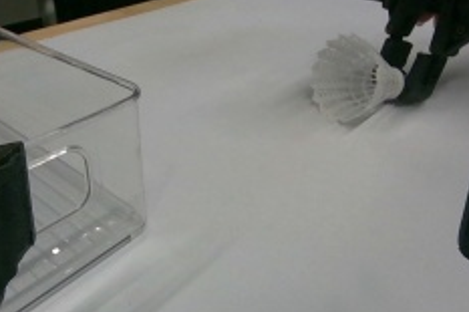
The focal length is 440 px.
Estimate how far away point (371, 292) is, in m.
0.20
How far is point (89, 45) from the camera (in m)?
0.46
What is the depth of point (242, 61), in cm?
42.8
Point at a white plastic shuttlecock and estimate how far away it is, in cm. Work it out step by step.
Location: (357, 81)
Endpoints: (324, 113), (377, 52)
Apparent span = √((377 - 324)² + (113 - 52)²) = 81 px
Physical span ≈ 5.9 cm
Depth = focal length · physical span / apparent span = 440 · 5.9 / 81 = 32.0 cm
